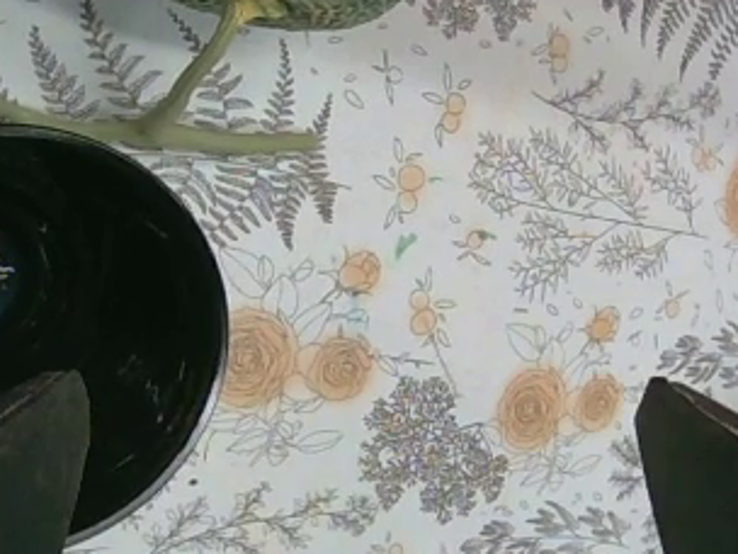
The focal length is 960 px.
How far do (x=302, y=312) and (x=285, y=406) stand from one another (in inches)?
1.50

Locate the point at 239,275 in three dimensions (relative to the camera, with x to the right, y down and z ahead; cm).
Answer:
(-4.9, 0.0, 35.7)

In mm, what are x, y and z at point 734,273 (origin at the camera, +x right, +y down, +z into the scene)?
(193, -2, 500)

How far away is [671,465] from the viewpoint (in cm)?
13.4

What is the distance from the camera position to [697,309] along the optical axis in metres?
0.490

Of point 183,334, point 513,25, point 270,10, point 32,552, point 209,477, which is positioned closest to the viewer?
point 32,552

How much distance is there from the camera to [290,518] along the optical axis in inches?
15.15

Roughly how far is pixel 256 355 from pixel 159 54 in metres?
0.117

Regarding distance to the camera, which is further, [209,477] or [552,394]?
[552,394]

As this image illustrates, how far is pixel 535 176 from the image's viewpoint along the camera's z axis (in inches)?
16.61

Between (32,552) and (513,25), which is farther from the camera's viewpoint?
(513,25)

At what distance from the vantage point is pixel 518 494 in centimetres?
44.6

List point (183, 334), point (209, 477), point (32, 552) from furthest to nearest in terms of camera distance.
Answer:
point (209, 477), point (183, 334), point (32, 552)

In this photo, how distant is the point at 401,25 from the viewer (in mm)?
377

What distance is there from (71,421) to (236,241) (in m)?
0.215

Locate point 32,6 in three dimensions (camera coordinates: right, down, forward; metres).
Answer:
(-0.108, -0.087, 0.307)

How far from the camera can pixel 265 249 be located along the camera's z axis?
1.187ft

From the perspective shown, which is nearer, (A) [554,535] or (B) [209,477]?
(B) [209,477]

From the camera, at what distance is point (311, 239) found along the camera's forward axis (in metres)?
0.371

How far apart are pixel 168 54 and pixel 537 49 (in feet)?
0.542

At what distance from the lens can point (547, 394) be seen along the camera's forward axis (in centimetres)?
44.5

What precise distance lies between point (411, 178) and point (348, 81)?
0.158ft

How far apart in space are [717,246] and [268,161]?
0.842 ft
